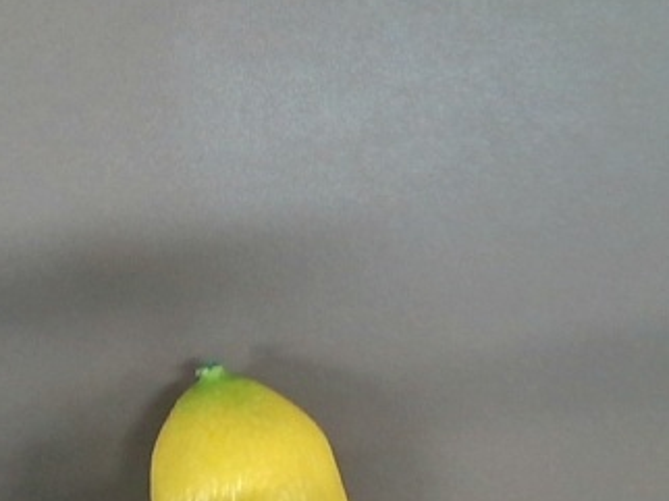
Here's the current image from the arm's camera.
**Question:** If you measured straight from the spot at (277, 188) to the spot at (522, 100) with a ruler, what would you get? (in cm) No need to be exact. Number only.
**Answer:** 9

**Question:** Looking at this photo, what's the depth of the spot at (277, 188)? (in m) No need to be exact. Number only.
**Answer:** 0.28

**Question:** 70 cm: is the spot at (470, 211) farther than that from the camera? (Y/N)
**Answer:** N

